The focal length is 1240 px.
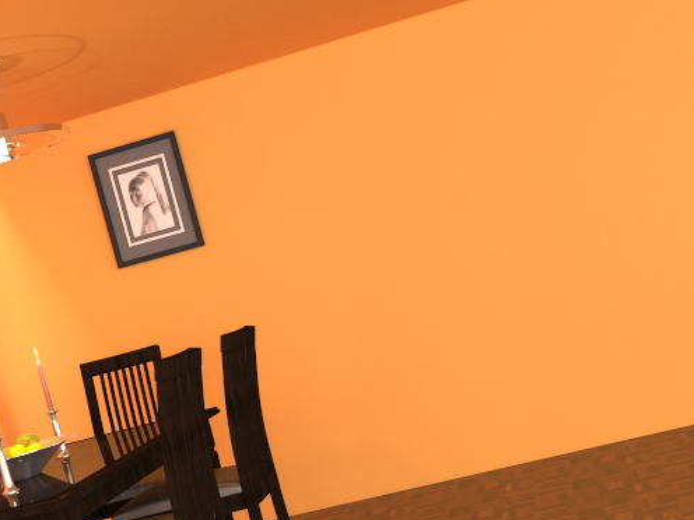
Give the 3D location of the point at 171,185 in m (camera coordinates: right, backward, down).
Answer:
(-0.68, -4.80, -0.29)

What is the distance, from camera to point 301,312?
4758mm

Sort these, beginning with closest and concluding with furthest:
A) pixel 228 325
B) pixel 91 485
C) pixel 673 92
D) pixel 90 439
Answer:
pixel 91 485, pixel 90 439, pixel 673 92, pixel 228 325

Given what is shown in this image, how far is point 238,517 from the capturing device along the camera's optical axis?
4833 millimetres

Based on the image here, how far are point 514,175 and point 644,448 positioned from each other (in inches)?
43.2

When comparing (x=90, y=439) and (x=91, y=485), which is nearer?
(x=91, y=485)

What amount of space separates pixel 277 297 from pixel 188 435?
190 centimetres

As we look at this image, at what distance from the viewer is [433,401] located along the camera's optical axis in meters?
4.70

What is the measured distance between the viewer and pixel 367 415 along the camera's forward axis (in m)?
4.73

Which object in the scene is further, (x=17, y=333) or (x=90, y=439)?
(x=17, y=333)

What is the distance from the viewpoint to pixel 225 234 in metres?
4.79

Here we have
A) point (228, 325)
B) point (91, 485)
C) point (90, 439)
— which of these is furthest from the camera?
point (228, 325)

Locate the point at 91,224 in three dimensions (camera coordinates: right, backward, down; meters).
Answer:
(-1.00, -4.88, -0.14)

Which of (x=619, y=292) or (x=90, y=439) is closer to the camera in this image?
(x=90, y=439)

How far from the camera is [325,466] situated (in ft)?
15.6

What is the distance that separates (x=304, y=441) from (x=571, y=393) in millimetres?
1036

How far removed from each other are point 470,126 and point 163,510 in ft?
6.55

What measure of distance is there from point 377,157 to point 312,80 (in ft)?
1.24

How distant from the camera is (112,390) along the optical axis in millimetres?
4175

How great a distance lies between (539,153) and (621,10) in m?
0.58

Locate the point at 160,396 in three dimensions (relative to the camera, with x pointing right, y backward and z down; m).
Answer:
(-0.42, -2.75, 0.31)

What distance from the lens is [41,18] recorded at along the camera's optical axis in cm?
324

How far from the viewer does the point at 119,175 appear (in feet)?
15.9
